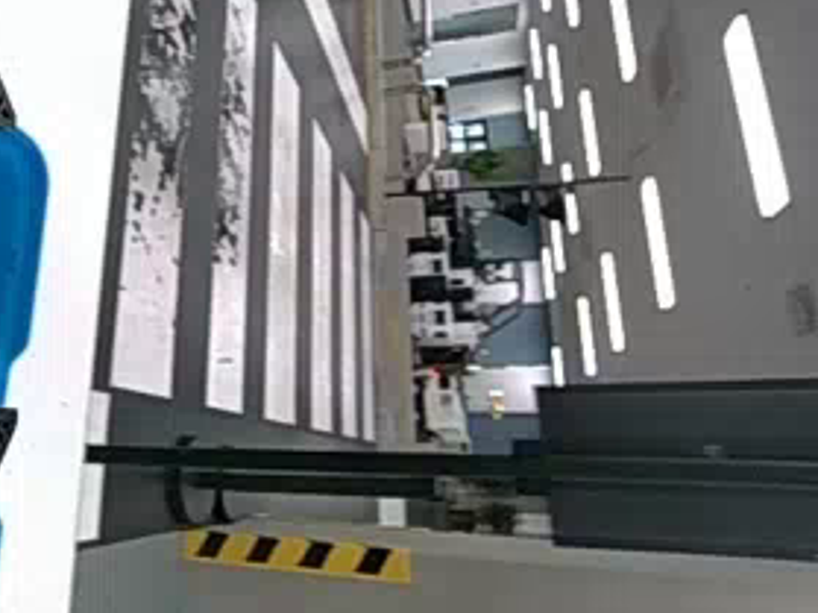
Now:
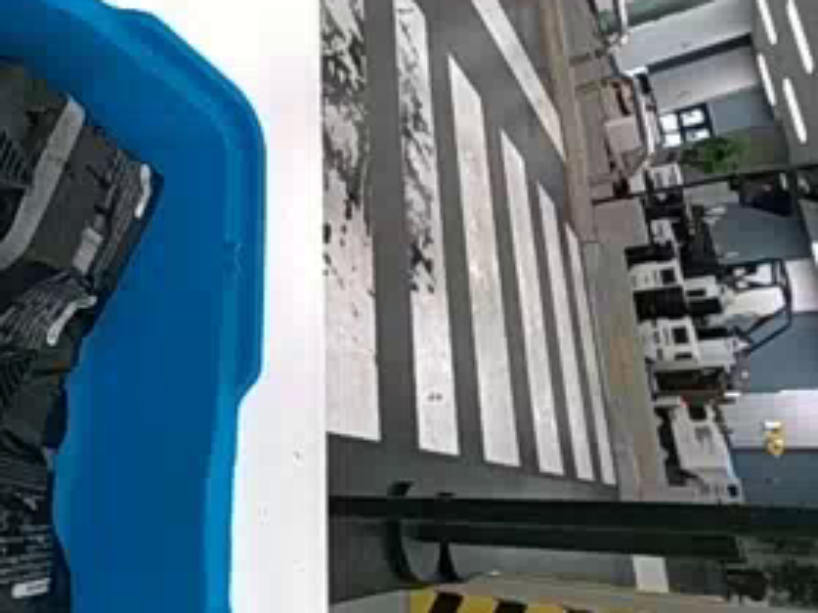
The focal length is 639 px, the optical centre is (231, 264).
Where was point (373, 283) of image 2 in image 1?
[179, 252]
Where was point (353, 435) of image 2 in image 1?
[145, 392]
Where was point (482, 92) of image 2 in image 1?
[301, 83]
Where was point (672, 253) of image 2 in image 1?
[443, 246]
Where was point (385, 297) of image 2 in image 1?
[188, 267]
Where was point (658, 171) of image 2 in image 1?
[440, 174]
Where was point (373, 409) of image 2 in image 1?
[167, 369]
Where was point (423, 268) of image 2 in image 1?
[228, 242]
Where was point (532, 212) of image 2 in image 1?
[332, 199]
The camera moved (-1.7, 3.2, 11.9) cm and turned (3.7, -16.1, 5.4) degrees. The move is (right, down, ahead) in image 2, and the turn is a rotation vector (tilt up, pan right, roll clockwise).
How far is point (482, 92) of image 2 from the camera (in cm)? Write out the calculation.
Match in image 1: (301, 83)
Lens distortion: small
Corrected for the turn = (301, 83) rotated by (-3.7, 16.1, -5.4) degrees = (474, 101)
Shift in y = 101 − 92 = 9 px, too small to triangulate
Estimated depth ≈ 413.1 cm
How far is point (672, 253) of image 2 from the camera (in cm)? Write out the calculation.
Match in image 1: (443, 246)
Lens distortion: small
Corrected for the turn = (443, 246) rotated by (-3.7, 16.1, -5.4) degrees = (668, 256)
Shift in x = 668 − 672 = -4 px, too small to triangulate
Estimated depth ≈ 674.5 cm
